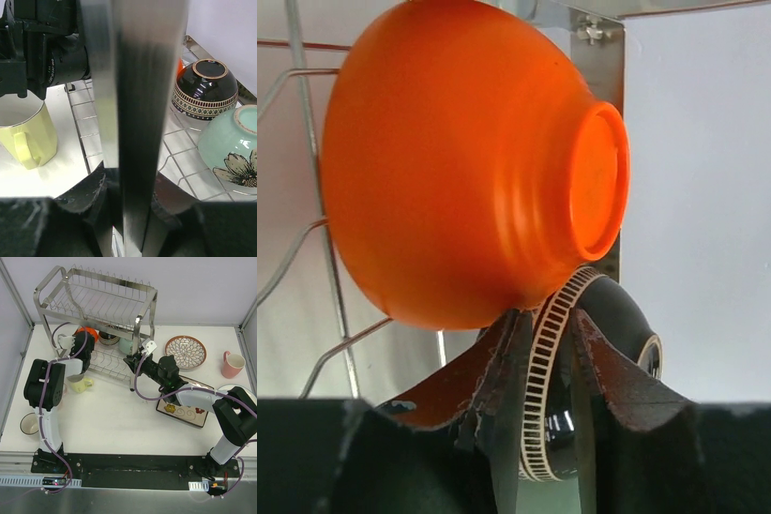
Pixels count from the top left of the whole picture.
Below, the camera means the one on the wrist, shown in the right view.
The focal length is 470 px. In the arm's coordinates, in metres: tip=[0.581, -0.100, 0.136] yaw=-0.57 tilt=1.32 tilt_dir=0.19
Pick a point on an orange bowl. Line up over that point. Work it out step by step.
Orange bowl: pixel (457, 172)
Spot straight below the gripper: (299, 297)
Error right in the picture: about -0.028 m (measured parallel to the ground, though from here the point appears right of the landing spot)
Error up in the picture: about 0.046 m
Picture right, in the arm's axes = (cos(yaw), sin(yaw)) = (cos(-0.57), sin(-0.57)) = (0.842, -0.540)
Picture up, in the arm's axes = (-sin(yaw), cos(yaw)) = (0.540, 0.842)
Move = error right * picture right + error up * picture up = -0.028 * (0.842, -0.540) + 0.046 * (0.540, 0.842) = (0.001, 0.054) m
Target = tip + move = (0.581, -0.100) + (0.001, 0.054) = (0.582, -0.046) m
Length of the move = sqrt(0.001^2 + 0.054^2) = 0.054 m
Lined up before the move (within 0.02 m)? 0.054 >= 0.02, so no
